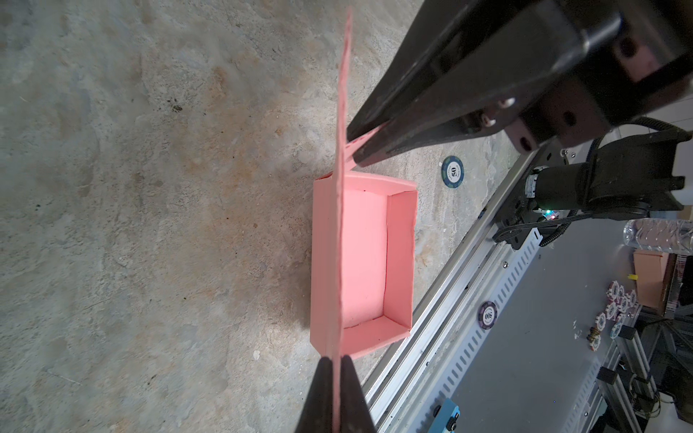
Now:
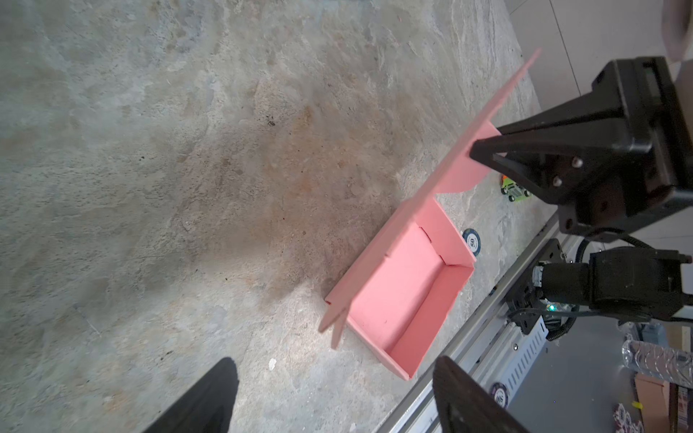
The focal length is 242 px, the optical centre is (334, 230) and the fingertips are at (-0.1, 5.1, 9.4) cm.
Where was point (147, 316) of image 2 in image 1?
[118, 355]
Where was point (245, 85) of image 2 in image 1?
[124, 67]
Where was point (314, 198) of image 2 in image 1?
[257, 184]
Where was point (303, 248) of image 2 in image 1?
[258, 241]
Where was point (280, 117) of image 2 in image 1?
[185, 96]
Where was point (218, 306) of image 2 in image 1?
[185, 325]
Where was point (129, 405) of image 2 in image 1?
[135, 425]
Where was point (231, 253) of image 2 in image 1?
[181, 272]
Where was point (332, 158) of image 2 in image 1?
[267, 127]
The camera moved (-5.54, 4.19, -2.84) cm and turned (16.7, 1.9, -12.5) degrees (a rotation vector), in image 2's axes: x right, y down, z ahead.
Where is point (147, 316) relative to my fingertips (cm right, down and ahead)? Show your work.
Match in image 1: (118, 355)
Lens distortion: small
Without the rotation = (118, 355) rotated by (-16.7, -1.9, 12.5) degrees = (22, 401)
Disparity in x = 22 - 147 = -125 px
Pixels from centre = 22 - 334 = -312 px
Depth = (focal length * move right - pixels from centre * move ahead) / disparity = (242 * (-5.54) - (-312) * (-2.84)) / (-125) = (-1340.68 - 886.08) / (-125) = -2226.76 / (-125) = 17.8 cm
Right of the camera ~ -13.7 cm
Down from the camera ~ 5.9 cm
Offset = (right, down, depth) - fingertips = (-13.7, 5.9, 17.8) - (-0.1, 5.1, 9.4) = (-13.6, 0.8, 8.4) cm
If I closed now, would that point be between the fingertips? no
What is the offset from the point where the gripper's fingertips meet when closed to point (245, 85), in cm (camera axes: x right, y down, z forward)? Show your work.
Match in image 1: (124, 67)
Lens distortion: small
Without the rotation = (124, 67) rotated by (-16.7, -1.9, 12.5) degrees = (172, 117)
Disparity in x = 172 - 245 = -73 px
Pixels from centre = 172 - 334 = -162 px
Depth = (focal length * move right - pixels from centre * move ahead) / disparity = (242 * (-5.54) - (-162) * (-2.84)) / (-73) = (-1340.68 - 460.08) / (-73) = -1800.76 / (-73) = 24.7 cm
Right of the camera ~ -9.1 cm
Down from the camera ~ -13.8 cm
Offset = (right, down, depth) - fingertips = (-9.1, -13.8, 24.7) - (-0.1, 5.1, 9.4) = (-9.0, -18.9, 15.3) cm
If I closed now, would that point be between the fingertips? no
